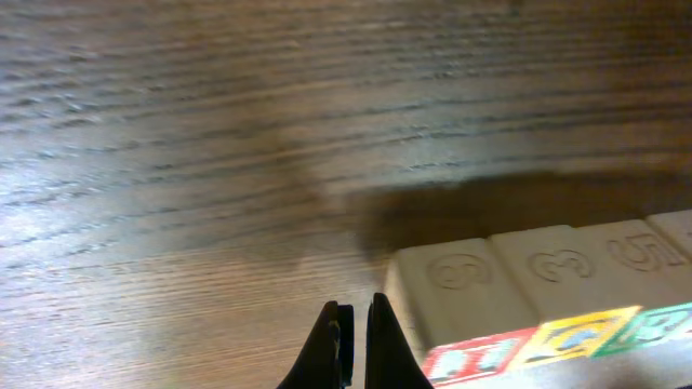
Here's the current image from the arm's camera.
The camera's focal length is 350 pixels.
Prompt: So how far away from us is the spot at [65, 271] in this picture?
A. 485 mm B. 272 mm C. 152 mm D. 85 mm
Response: D.

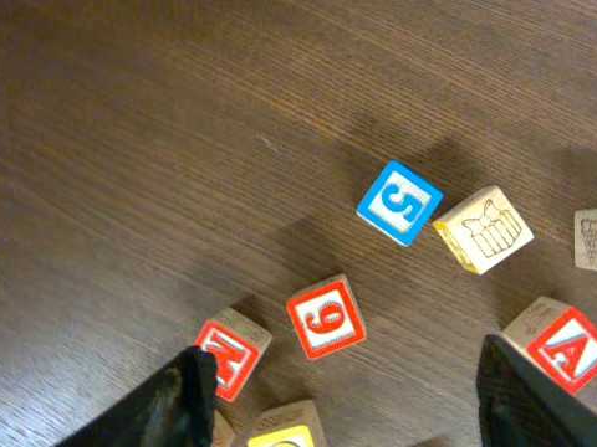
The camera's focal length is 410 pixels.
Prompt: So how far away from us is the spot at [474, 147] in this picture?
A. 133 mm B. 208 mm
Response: B.

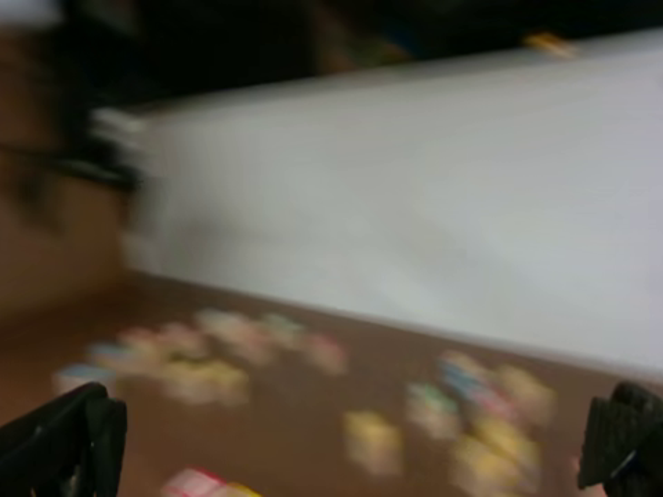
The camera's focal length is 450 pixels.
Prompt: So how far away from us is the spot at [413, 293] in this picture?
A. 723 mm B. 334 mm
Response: A.

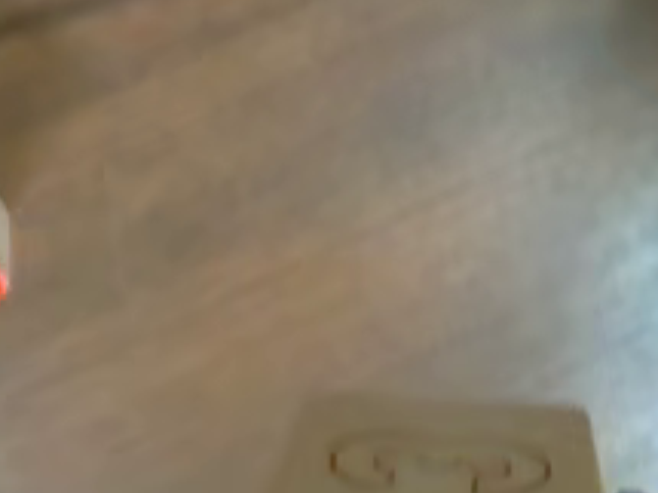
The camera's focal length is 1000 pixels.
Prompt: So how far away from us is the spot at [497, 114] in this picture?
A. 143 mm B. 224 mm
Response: B.

